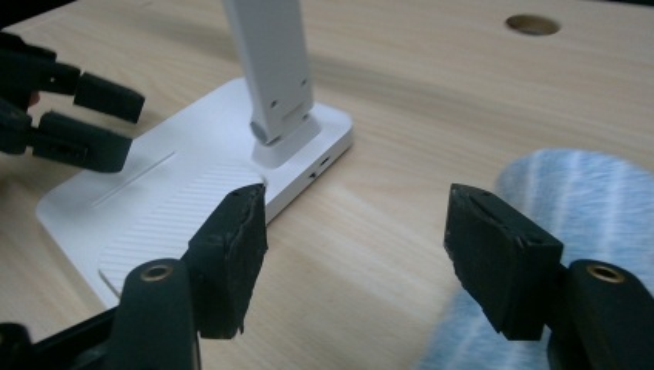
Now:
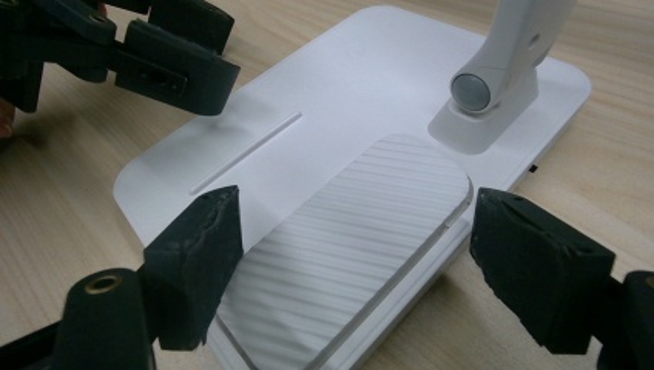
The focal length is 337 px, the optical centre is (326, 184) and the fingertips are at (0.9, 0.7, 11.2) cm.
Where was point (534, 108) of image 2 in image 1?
[316, 139]
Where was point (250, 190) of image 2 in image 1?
[125, 207]
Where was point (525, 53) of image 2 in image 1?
[271, 111]
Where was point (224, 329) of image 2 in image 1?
[103, 279]
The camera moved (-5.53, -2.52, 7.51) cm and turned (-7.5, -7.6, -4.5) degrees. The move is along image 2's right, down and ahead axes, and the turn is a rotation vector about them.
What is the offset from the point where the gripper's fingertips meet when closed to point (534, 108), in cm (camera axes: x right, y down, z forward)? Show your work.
Same point in image 1: (316, 139)
Lens distortion: small
With the camera's turn undone = (316, 139) rotated by (7.5, 7.6, 4.5) degrees = (367, 94)
Parallax in x = 367 - 534 = -167 px
Pixels from centre = 367 - 326 = 41 px
Depth = (focal length · move right - pixels from centre · move ahead) / parallax = (337 · (-5.53) - 41 · 7.51) / (-167) = (-1863.61 - 307.91) / (-167) = -2171.52 / (-167) = 13.0 cm
Right of the camera = (x - centre x) · depth / focal length = (534 - 326) · 13.0 / 337 = 8.0 cm
Down from the camera = (y - centre y) · depth / focal length = (108 - 184) · 13.0 / 337 = -2.9 cm
Offset = (right, down, depth) - fingertips = (8.0, -2.9, 13.0) - (0.9, 0.7, 11.2) = (7.1, -3.6, 1.8) cm
Between the fingers? no
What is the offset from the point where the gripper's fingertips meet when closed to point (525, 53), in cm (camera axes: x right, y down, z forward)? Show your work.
Same point in image 1: (271, 111)
Lens distortion: small
With the camera's turn undone = (271, 111) rotated by (7.5, 7.6, 4.5) degrees = (323, 62)
Parallax in x = 323 - 525 = -202 px
Pixels from centre = 323 - 326 = -3 px
Depth = (focal length · move right - pixels from centre · move ahead) / parallax = (337 · (-5.53) - (-3) · 7.51) / (-202) = (-1863.61 - (-22.53)) / (-202) = -1841.08 / (-202) = 9.1 cm
Right of the camera = (x - centre x) · depth / focal length = (525 - 326) · 9.1 / 337 = 5.4 cm
Down from the camera = (y - centre y) · depth / focal length = (53 - 184) · 9.1 / 337 = -3.5 cm
Offset = (right, down, depth) - fingertips = (5.4, -3.5, 9.1) - (0.9, 0.7, 11.2) = (4.5, -4.2, -2.1) cm
Between the fingers? no
